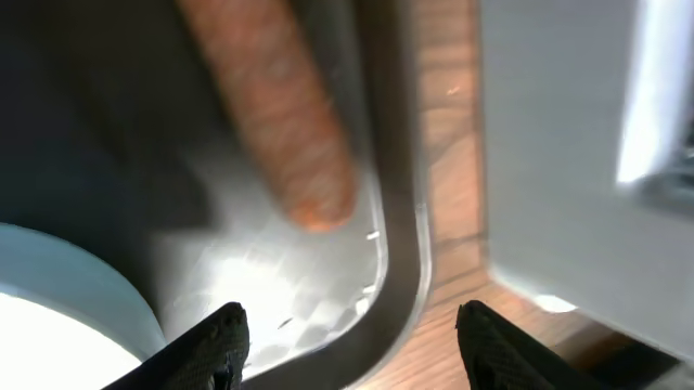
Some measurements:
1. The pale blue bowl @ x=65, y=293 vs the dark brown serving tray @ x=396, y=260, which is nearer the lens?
pale blue bowl
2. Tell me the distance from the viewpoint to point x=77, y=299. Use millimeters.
87
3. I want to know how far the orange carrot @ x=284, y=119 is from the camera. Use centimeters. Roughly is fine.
9
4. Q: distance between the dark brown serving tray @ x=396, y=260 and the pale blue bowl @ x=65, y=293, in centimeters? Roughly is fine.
11
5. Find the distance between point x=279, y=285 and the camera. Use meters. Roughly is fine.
0.13
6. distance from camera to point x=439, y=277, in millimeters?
167
